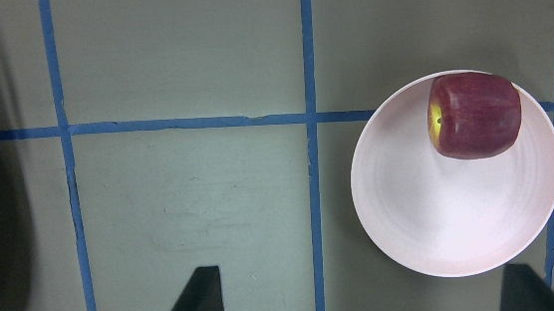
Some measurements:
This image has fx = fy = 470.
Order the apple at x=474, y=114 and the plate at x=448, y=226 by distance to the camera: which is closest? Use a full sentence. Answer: Checking the apple at x=474, y=114 against the plate at x=448, y=226, the one with less depth is the apple.
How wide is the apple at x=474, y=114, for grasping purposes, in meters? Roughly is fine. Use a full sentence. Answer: A grasp on the apple at x=474, y=114 requires a jaw opening of about 0.08 m.
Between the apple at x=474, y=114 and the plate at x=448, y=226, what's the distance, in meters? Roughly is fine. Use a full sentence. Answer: The apple at x=474, y=114 and the plate at x=448, y=226 are 0.14 m apart.
